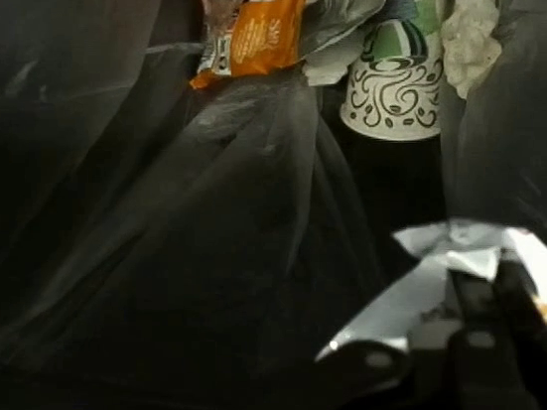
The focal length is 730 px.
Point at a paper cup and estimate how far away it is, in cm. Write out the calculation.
Location: (397, 70)
Opposite edges: (361, 56), (442, 61)
Size in the image = sqrt((442 - 361)**2 + (61 - 56)**2) = 81 px
Actual size ~ 5.8 cm
Depth = focal length * actual size / size in the image = 730 * 5.8 / 81 = 52.3 cm
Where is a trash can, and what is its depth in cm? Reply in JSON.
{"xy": [146, 231], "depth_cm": 48.5}
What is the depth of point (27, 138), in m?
0.400
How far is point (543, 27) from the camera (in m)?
0.423
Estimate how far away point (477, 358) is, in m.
0.122
